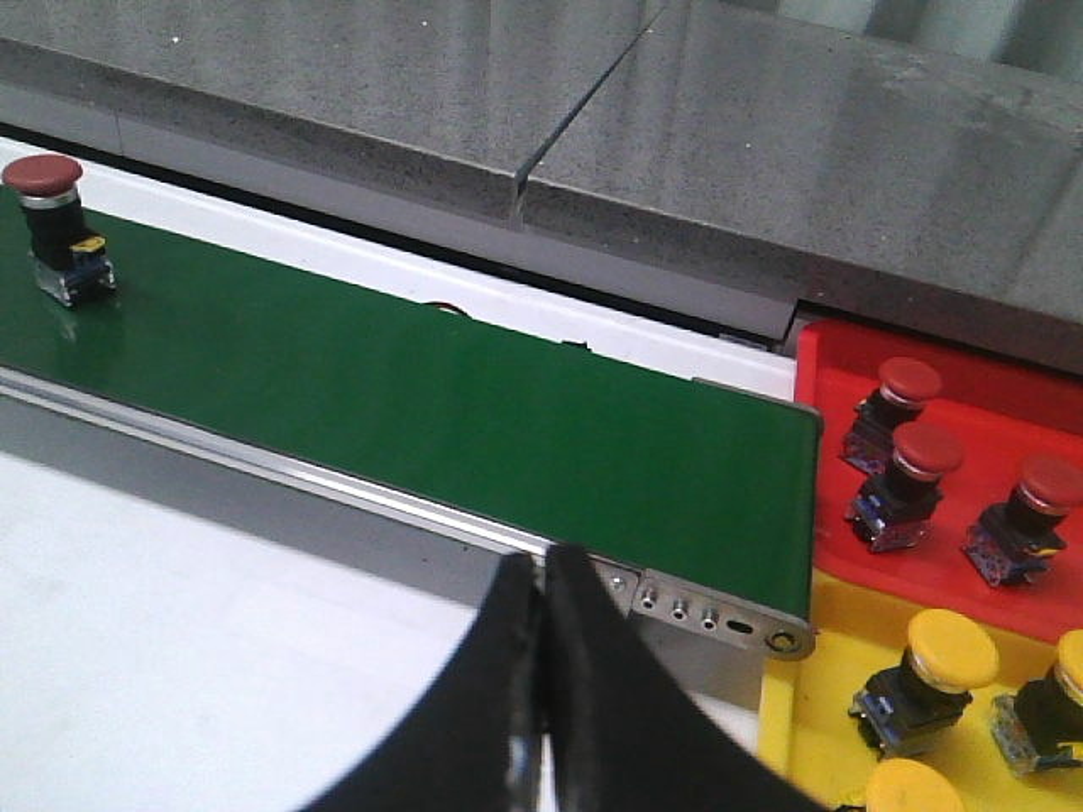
To reach the red tray at pixel <1009, 413>, the yellow tray at pixel <809, 743> would have to move horizontally in the image, toward the right.
the way the yellow button at pixel <956, 658> has to move sideways to be horizontally centred in the shot: left.
To be in the horizontal centre of the wrist-camera image, the red button at pixel <911, 379> would need to be nudged to the left.
the depth move for the red tray at pixel <1009, 413> to reach the yellow tray at pixel <809, 743>, relative to the camera, is closer
the on-screen vertical direction for getting the red button at pixel <911, 379> to the yellow button at pixel <956, 658> is down
